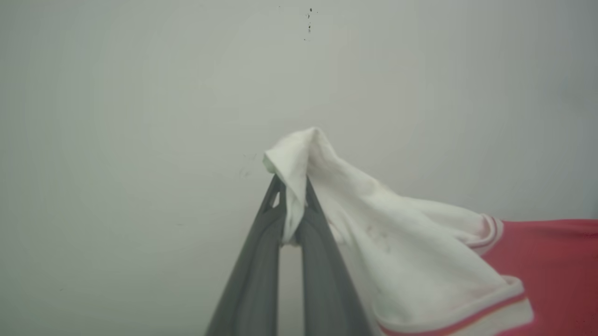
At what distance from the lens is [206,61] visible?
0.365 m

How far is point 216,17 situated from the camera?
361 millimetres

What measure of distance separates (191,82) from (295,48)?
0.178 meters

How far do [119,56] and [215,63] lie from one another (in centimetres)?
14.7

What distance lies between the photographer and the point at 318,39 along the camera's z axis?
1.274 feet

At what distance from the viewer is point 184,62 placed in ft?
1.183

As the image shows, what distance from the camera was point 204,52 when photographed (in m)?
0.362

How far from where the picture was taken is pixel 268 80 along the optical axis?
38.5 cm

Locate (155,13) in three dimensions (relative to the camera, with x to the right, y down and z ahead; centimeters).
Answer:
(-21.7, -22.4, 34.3)

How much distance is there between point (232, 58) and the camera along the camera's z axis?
0.371m

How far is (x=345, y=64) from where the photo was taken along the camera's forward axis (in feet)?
1.340

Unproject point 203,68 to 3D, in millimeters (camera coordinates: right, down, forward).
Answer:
(-150, -145, 366)

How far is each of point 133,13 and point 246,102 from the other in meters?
0.212

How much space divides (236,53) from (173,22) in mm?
104

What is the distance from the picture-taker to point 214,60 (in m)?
0.367

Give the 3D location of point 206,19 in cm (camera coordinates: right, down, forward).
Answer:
(-14.4, -22.2, 35.9)
